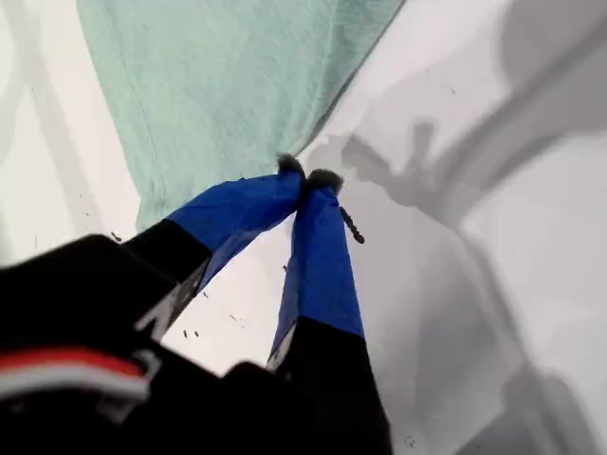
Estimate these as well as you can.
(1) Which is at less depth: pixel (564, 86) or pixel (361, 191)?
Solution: Pixel (564, 86)
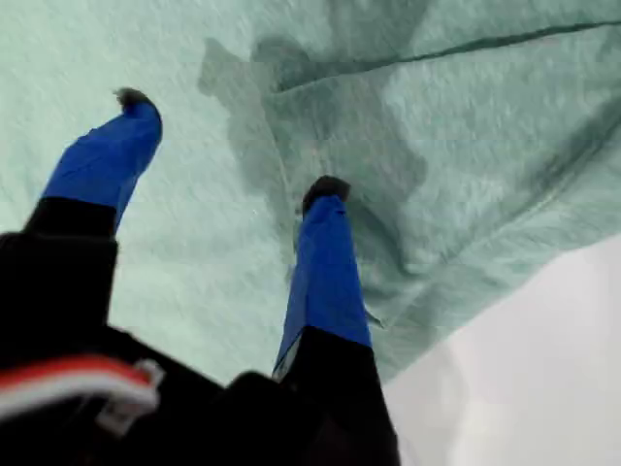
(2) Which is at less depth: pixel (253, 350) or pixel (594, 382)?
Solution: Pixel (594, 382)
